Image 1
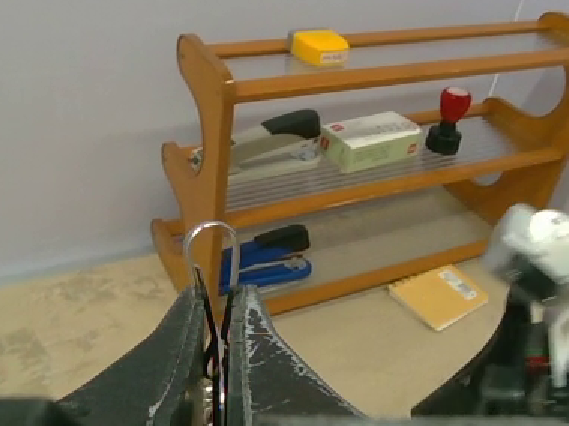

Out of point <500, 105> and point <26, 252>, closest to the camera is point <26, 252>.
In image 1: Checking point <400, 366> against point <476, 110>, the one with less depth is point <400, 366>.
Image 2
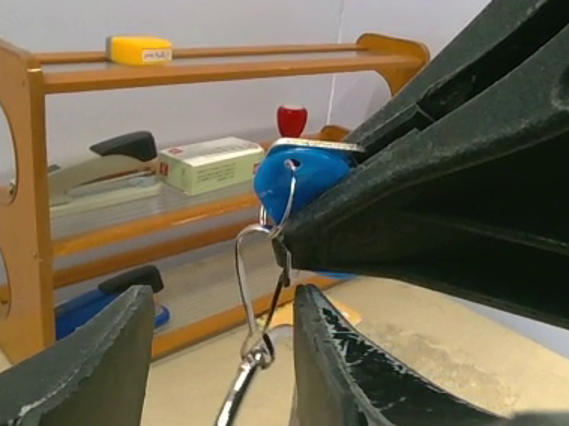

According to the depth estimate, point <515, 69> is 9.6 cm from the camera.
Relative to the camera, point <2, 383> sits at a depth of 8.3 cm.
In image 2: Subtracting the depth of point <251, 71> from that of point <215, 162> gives 8.0 cm.
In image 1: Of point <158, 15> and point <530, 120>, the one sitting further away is point <530, 120>.
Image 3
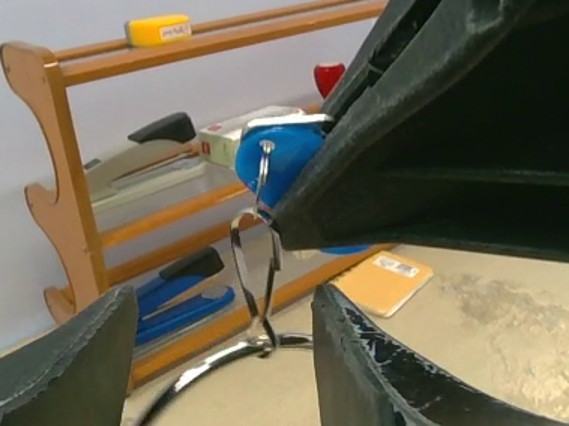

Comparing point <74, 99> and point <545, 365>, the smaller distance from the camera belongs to point <545, 365>.
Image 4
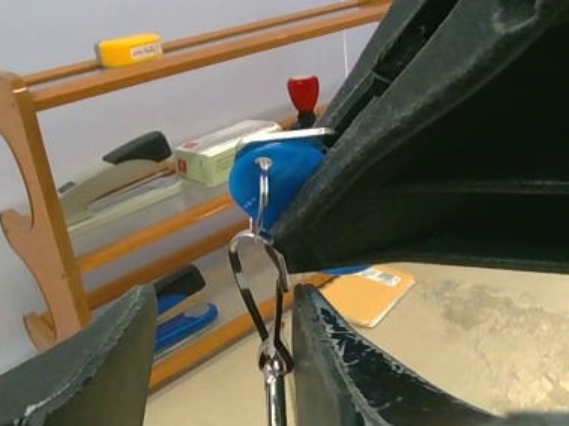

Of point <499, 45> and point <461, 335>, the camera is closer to point <499, 45>.
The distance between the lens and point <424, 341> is 57.3 cm.
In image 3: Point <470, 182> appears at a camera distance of 12.2 cm.
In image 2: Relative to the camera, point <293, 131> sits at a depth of 68.0 cm.
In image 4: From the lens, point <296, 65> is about 81.2 cm away.
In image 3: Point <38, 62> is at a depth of 39.2 cm.
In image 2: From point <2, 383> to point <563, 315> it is 10.7 cm.
